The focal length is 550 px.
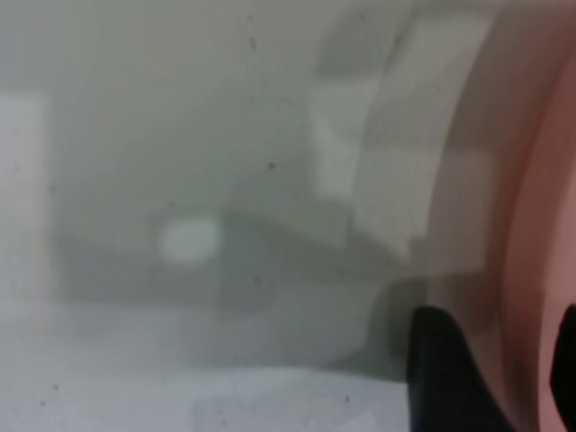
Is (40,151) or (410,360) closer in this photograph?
(40,151)

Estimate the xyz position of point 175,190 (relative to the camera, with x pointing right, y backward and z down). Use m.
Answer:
(-0.023, -0.108, -0.006)

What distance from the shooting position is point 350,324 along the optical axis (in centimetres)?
12.7

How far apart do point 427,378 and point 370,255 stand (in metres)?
0.034

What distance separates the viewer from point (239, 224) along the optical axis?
0.113 metres

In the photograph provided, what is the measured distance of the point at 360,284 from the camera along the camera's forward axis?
0.125m

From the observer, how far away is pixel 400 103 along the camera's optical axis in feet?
0.388

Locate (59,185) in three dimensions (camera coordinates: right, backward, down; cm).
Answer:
(-4.2, -10.1, -0.7)

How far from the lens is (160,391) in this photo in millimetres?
116

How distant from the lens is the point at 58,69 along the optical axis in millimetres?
97

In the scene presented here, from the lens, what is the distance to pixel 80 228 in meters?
0.104

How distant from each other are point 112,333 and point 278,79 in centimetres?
6.0

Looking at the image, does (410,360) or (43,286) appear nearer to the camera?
(43,286)

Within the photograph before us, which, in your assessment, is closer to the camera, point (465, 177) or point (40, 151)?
point (40, 151)

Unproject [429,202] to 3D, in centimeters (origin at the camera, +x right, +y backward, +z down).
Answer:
(3.1, -12.6, -0.4)

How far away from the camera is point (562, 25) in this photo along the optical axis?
12.1 centimetres

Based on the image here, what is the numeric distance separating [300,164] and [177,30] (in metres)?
0.035

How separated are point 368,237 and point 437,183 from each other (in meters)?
0.020

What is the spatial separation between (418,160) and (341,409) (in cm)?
6.1

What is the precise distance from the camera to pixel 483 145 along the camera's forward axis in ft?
0.409

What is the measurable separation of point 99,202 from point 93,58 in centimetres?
2.6
